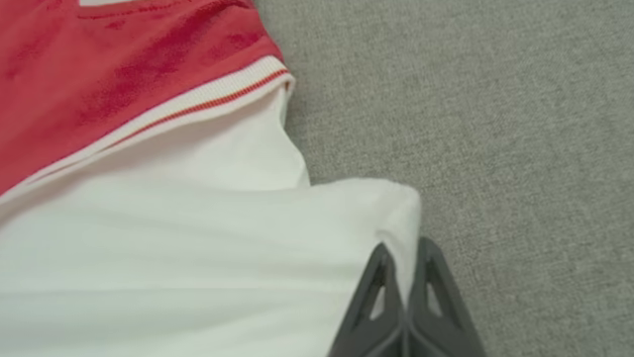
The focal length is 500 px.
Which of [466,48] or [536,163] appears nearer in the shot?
[536,163]

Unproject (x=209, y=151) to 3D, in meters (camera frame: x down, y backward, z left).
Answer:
(-0.009, -0.168, 0.034)

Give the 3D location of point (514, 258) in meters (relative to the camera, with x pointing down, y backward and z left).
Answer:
(0.021, -0.127, -0.053)

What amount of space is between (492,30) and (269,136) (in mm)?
90

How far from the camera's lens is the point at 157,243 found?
0.150 metres

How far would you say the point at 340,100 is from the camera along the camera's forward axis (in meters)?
0.174

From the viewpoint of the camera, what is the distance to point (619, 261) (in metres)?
0.119

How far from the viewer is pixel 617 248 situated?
122 millimetres

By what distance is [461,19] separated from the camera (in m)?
0.186

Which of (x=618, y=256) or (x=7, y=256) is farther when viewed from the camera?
(x=7, y=256)

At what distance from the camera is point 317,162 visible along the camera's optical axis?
0.160 m

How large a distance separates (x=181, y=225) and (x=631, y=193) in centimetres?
13.0

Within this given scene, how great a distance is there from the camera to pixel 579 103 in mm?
151

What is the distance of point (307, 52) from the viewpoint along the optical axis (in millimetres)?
193

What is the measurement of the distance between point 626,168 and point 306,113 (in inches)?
4.05

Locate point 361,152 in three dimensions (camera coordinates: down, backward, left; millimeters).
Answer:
(-8, -158, -15)

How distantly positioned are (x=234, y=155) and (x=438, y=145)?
6.5 centimetres

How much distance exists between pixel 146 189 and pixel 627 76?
159 mm

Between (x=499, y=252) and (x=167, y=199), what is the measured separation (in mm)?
100

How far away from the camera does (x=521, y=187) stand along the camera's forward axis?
0.453 ft
